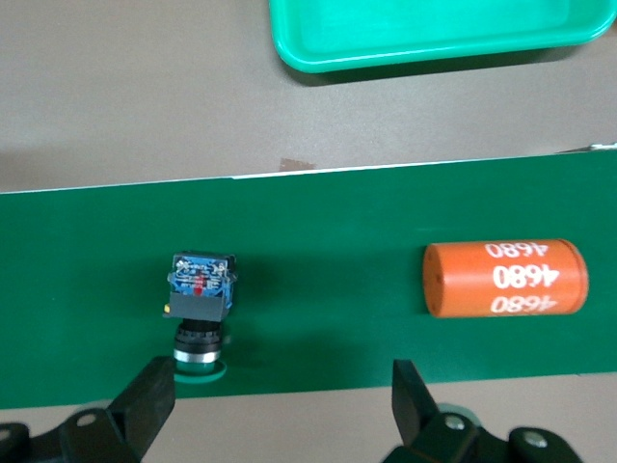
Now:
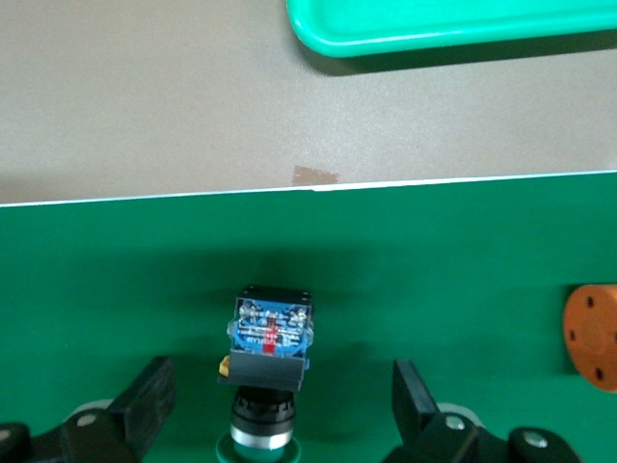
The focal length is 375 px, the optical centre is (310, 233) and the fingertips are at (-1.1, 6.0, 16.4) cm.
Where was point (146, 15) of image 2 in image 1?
[160, 40]
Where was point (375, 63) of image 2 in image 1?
[343, 76]
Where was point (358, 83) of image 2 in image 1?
[329, 92]
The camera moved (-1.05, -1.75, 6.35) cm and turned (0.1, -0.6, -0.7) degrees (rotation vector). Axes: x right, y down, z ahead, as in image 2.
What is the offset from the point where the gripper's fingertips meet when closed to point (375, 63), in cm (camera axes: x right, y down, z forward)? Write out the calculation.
In image 1: (343, 76)
Lens distortion: small
Without the rotation = (343, 76) rotated by (-0.1, 0.6, 0.7) degrees = (349, 77)
Parallax in x = 349 - 375 = -26 px
Pixels from centre = 349 - 310 = 39 px
Depth = (focal length * move right - pixels from centre * move ahead) / parallax = (375 * (-1.05) - 39 * 6.35) / (-26) = (-393.75 - 247.65) / (-26) = -641.4 / (-26) = 24.7 cm
Right of the camera = (x - centre x) * depth / focal length = (375 - 310) * 24.7 / 375 = 4.3 cm
Down from the camera = (y - centre y) * depth / focal length = (63 - 233) * 24.7 / 375 = -11.2 cm
From the fingertips = (right, down, depth) - fingertips = (4.3, -11.2, 24.7) - (-1.1, 6.0, 16.4) = (5.4, -17.2, 8.3) cm
Between the fingers? no
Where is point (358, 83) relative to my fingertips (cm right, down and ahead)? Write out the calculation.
In image 1: (329, 92)
Lens distortion: small
Without the rotation = (329, 92) rotated by (-0.1, 0.6, 0.7) degrees = (335, 93)
Parallax in x = 335 - 358 = -23 px
Pixels from centre = 335 - 310 = 25 px
Depth = (focal length * move right - pixels from centre * move ahead) / parallax = (375 * (-1.05) - 25 * 6.35) / (-23) = (-393.75 - 158.75) / (-23) = -552.5 / (-23) = 24.0 cm
Right of the camera = (x - centre x) * depth / focal length = (358 - 310) * 24.0 / 375 = 3.1 cm
Down from the camera = (y - centre y) * depth / focal length = (83 - 233) * 24.0 / 375 = -9.6 cm
From the fingertips = (right, down, depth) - fingertips = (3.1, -9.6, 24.0) - (-1.1, 6.0, 16.4) = (4.2, -15.6, 7.6) cm
Between the fingers? no
